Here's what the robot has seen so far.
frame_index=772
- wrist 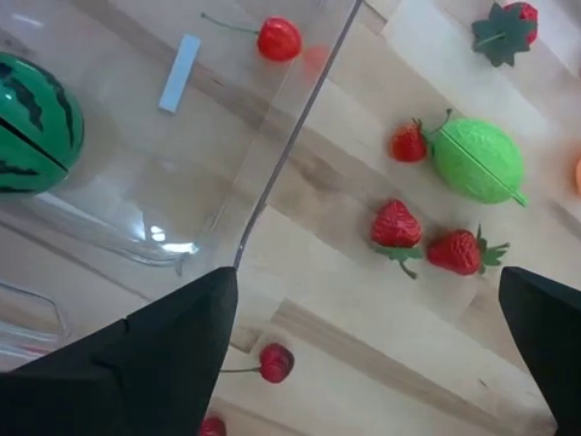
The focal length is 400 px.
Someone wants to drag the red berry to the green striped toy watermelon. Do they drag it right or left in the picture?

left

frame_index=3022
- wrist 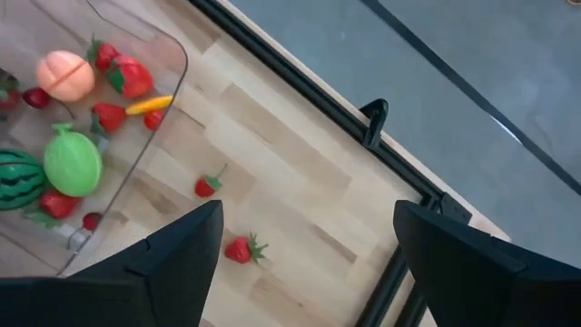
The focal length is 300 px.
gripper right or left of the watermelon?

right

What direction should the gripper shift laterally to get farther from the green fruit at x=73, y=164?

right

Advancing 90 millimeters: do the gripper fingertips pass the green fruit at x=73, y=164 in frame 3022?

No

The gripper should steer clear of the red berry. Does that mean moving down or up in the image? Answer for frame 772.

down

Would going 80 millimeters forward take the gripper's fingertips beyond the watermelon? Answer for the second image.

No

